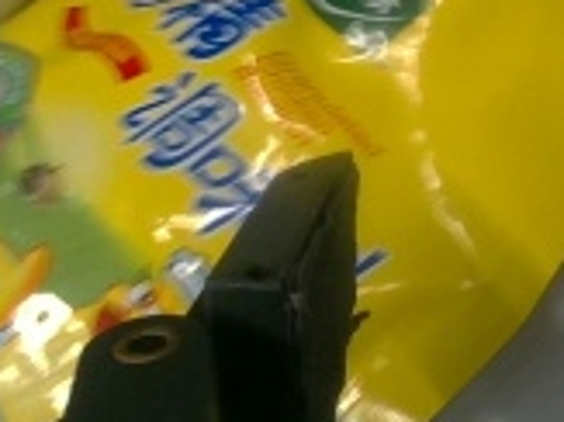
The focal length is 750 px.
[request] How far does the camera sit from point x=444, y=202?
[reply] 12.4 cm.
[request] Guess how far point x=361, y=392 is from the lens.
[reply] 11.5 cm.
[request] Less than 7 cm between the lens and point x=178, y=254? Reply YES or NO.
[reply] NO.
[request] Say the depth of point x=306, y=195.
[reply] 8.9 cm.
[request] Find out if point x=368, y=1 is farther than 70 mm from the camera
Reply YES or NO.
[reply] YES.
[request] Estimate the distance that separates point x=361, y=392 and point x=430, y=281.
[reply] 2.0 cm.
